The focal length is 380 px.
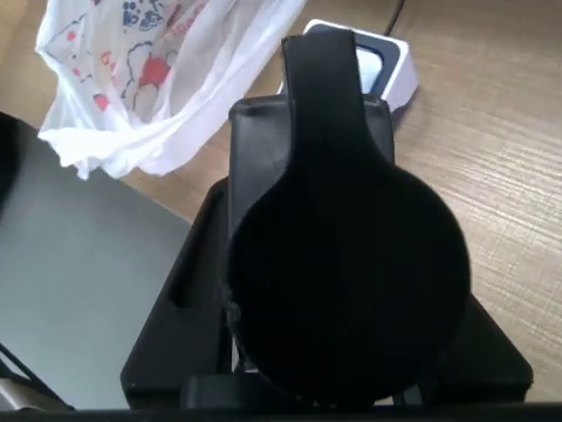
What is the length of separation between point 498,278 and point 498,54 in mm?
172

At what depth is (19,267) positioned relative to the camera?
151.3cm

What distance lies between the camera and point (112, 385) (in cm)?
123.5

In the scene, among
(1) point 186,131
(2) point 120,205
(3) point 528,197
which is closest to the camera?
(3) point 528,197

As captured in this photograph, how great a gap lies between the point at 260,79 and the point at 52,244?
141.4 cm

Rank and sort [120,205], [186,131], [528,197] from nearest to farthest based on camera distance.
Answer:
[528,197] < [186,131] < [120,205]

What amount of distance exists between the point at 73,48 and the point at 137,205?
3.336 feet

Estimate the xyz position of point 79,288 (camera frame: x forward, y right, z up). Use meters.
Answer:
(1.376, -0.746, -0.287)

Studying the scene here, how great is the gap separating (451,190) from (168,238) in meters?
1.110

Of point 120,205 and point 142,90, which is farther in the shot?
point 120,205

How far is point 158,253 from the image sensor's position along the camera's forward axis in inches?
50.32

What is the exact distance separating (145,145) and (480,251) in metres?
0.284

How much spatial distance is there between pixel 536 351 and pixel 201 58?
42.2 centimetres

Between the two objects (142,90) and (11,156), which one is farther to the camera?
(11,156)

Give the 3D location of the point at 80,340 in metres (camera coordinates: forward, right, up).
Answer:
(1.323, -0.713, -0.459)

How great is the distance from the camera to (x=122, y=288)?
1.305m

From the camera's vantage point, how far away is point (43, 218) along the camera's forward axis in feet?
4.995

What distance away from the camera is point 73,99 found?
374 millimetres

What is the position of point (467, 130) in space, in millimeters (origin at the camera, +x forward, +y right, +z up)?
(302, 143, 62)

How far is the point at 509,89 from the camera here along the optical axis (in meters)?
0.296

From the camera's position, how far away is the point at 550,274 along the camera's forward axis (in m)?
0.266

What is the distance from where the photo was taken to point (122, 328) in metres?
1.271
